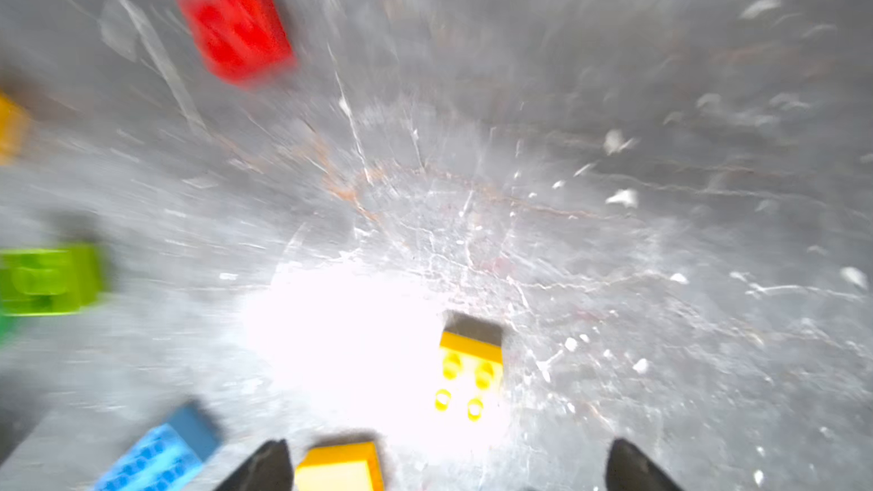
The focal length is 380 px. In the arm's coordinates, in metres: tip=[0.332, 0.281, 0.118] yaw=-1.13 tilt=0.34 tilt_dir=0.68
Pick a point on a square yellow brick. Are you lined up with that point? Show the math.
Square yellow brick: pixel (339, 479)
Going straight down, the gripper lands at: (472, 318)
Offset right in the image ≈ -0.070 m
Offset up in the image ≈ -0.082 m
Image right, in the arm's axes = (cos(yaw), sin(yaw)) = (cos(-1.13), sin(-1.13)) = (0.427, -0.904)
Image up, in the arm's axes = (-sin(yaw), cos(yaw)) = (0.904, 0.427)
Move = offset right × image right + offset up × image up = -0.070 × (0.427, -0.904) + (-0.082) × (0.904, 0.427) = (-0.104, 0.028) m
New position = tip + move = (0.332, 0.281) + (-0.104, 0.028) = (0.228, 0.309) m
Distance to move = √((-0.104)² + 0.028²) = 0.108 m
Lined up (within 0.02 m)? 0.108 ≥ 0.02, so no
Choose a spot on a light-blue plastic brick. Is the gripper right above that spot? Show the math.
Light-blue plastic brick: pixel (163, 461)
Going straight down, the gripper lands at: (472, 318)
Offset right in the image ≈ -0.164 m
Offset up in the image ≈ -0.073 m
Image right, in the arm's axes = (cos(yaw), sin(yaw)) = (cos(-1.13), sin(-1.13)) = (0.427, -0.904)
Image up, in the arm's axes = (-sin(yaw), cos(yaw)) = (0.904, 0.427)
Move = offset right × image right + offset up × image up = -0.164 × (0.427, -0.904) + (-0.073) × (0.904, 0.427) = (-0.136, 0.117) m
New position = tip + move = (0.332, 0.281) + (-0.136, 0.117) = (0.196, 0.398) m
Distance to move = √((-0.136)² + 0.117²) = 0.179 m
Lined up (within 0.02 m)? 0.179 ≥ 0.02, so no
